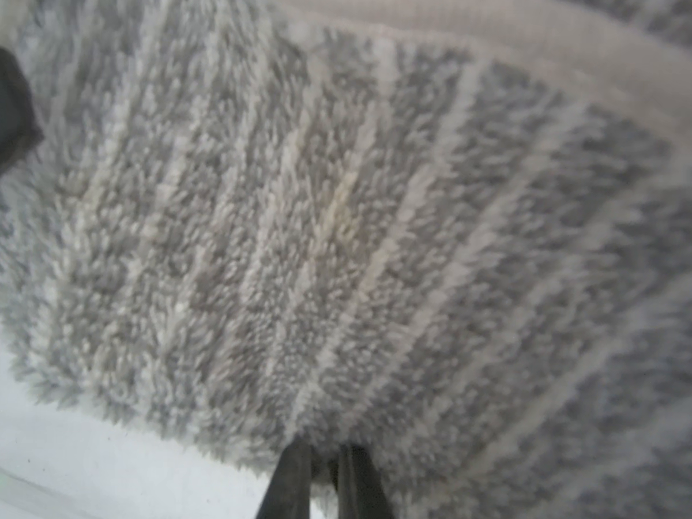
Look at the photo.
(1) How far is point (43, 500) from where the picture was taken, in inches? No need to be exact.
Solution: 7in
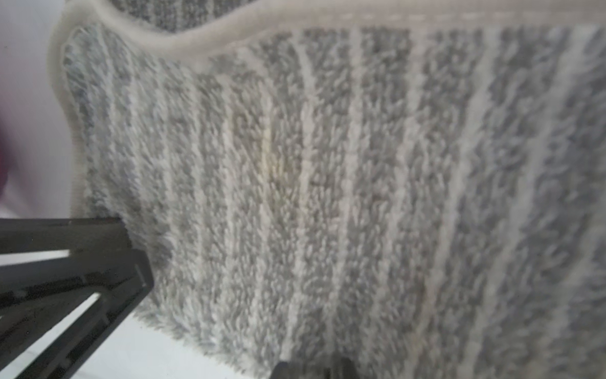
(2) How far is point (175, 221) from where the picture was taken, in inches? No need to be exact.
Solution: 5in
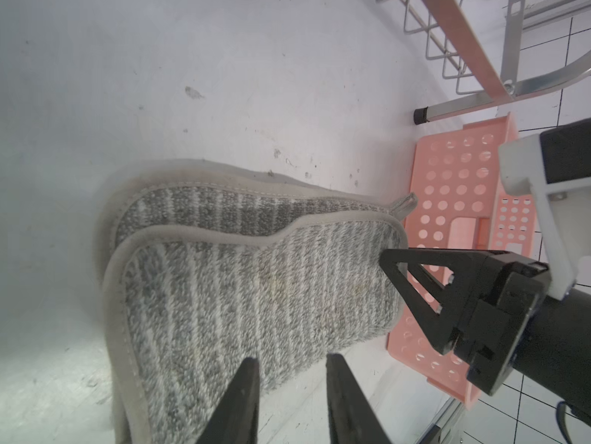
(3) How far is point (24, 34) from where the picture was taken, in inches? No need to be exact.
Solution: 3in
